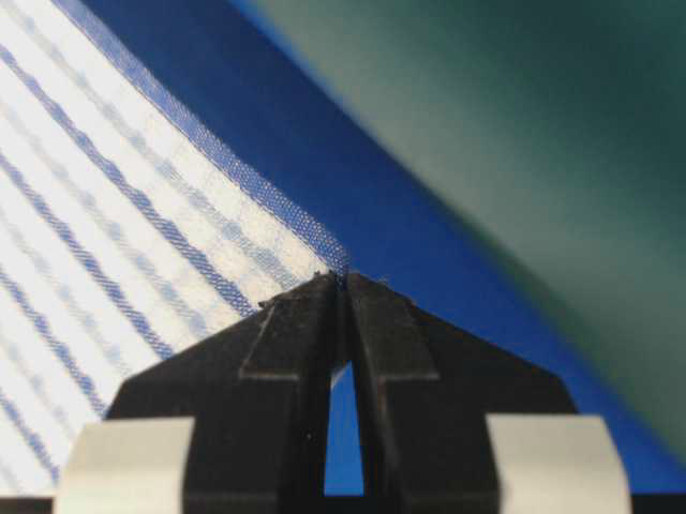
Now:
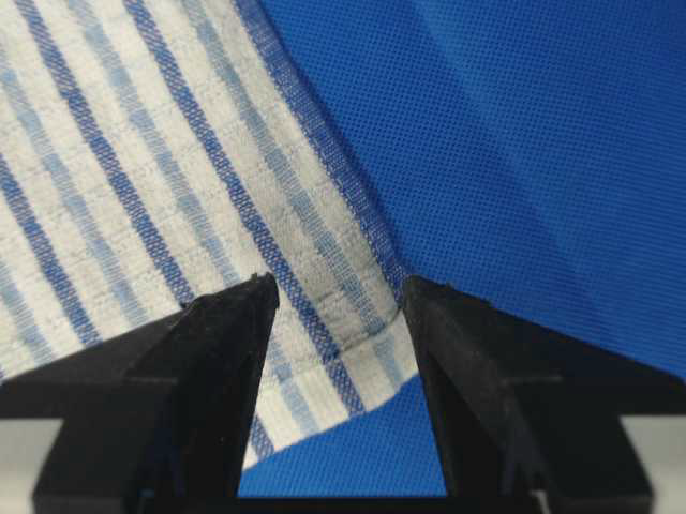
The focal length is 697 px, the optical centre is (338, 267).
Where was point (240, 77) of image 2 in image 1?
out of view
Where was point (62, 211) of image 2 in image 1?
out of view
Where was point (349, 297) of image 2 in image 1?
out of view
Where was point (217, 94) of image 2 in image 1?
out of view
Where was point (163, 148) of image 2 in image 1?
out of view
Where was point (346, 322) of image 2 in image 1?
out of view
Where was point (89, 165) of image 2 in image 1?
out of view
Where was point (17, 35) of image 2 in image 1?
out of view
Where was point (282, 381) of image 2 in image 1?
out of view
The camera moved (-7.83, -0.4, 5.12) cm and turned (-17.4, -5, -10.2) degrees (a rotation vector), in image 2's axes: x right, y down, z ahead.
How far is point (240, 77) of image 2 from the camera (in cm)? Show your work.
In image 1: out of view, so can't triangulate
Depth ≈ 18.6 cm
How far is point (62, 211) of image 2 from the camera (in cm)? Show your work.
In image 1: out of view, so can't triangulate
Depth ≈ 18.4 cm
